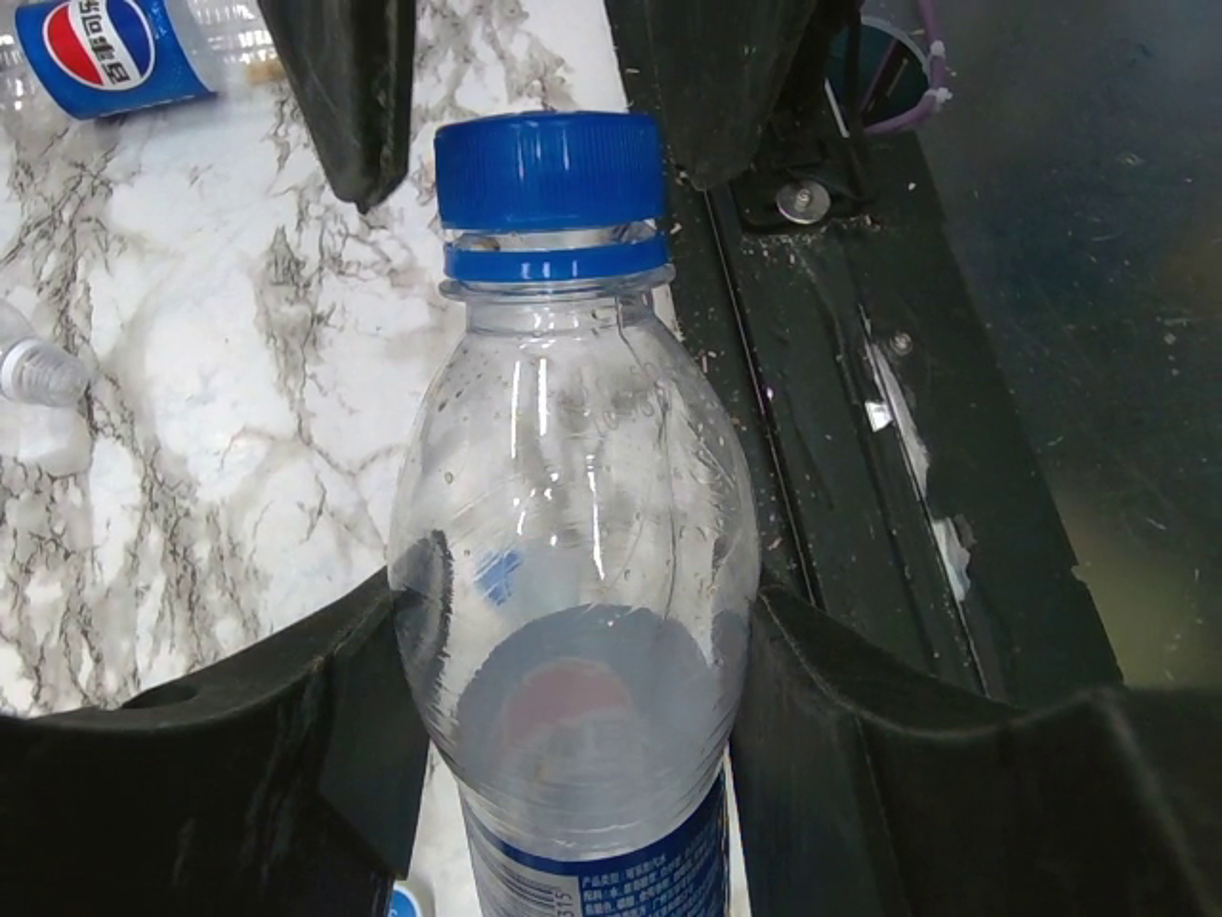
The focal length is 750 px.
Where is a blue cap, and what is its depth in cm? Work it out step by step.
Location: (541, 170)
Opposite edges: (438, 178), (661, 165)
Apparent size = sqrt((661 - 438)^2 + (178 - 165)^2) = 223 px
Real size ≈ 2.7 cm
Distance from the camera = focal length * real size / apparent size = 750 * 2.7 / 223 = 9.1 cm
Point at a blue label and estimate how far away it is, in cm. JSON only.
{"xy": [676, 877], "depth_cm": 11.3}
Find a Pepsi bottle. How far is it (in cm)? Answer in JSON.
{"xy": [79, 58], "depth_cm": 39.6}
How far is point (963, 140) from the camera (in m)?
0.44
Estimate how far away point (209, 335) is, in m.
0.39
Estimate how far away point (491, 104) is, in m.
0.45
